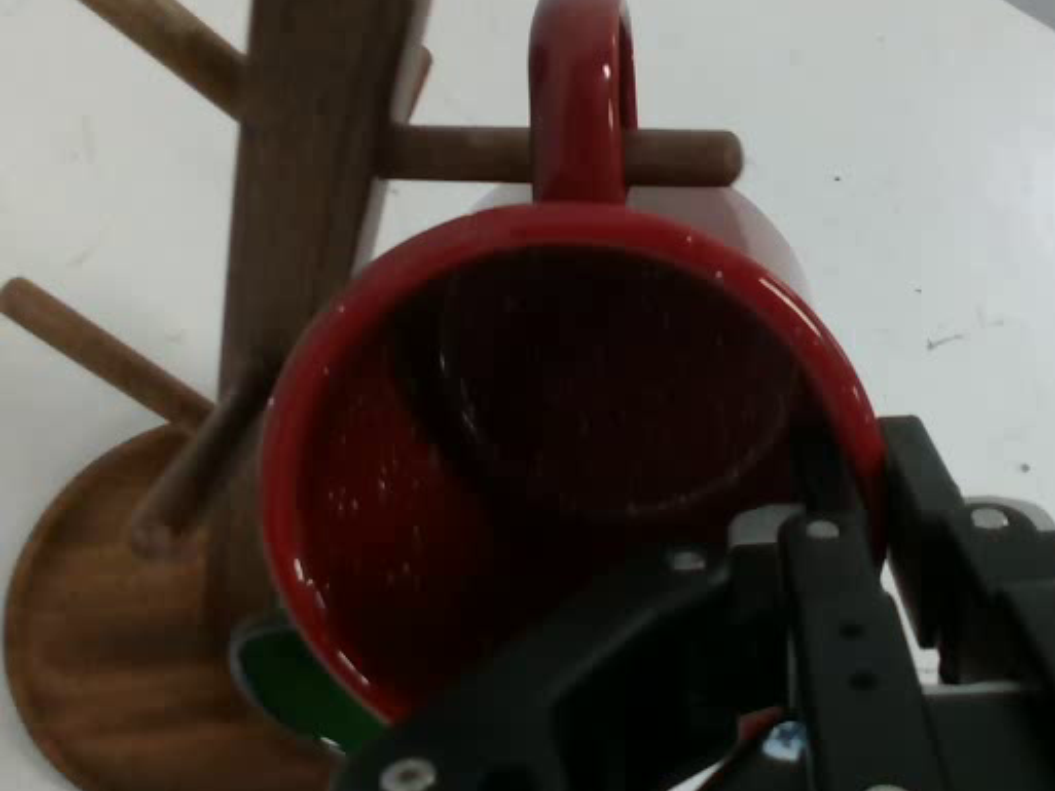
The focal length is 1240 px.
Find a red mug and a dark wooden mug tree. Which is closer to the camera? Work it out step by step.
Red mug: pixel (560, 385), depth ~ 24.9 cm
Dark wooden mug tree: pixel (332, 83), depth ~ 19.1 cm
Depths: 19.1 < 24.9
Answer: dark wooden mug tree
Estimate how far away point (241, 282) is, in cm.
23.0
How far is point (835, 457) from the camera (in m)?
0.18
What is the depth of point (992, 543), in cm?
14.7
